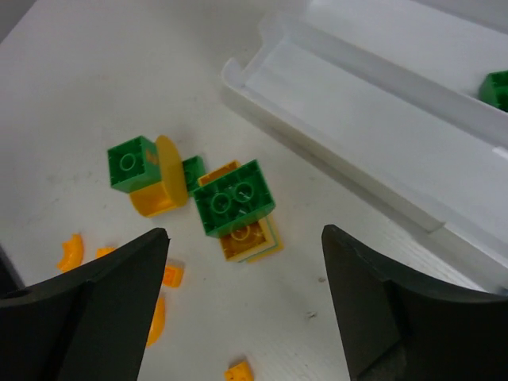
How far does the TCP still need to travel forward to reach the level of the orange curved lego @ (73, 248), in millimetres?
73 millimetres.
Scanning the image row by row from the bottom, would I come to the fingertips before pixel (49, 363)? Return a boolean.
False.
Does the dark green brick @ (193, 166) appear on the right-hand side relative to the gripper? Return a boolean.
False
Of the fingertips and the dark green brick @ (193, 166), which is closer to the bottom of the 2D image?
The fingertips.
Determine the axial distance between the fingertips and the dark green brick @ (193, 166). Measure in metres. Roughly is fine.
0.12 metres.
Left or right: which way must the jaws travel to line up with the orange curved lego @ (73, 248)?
Left.
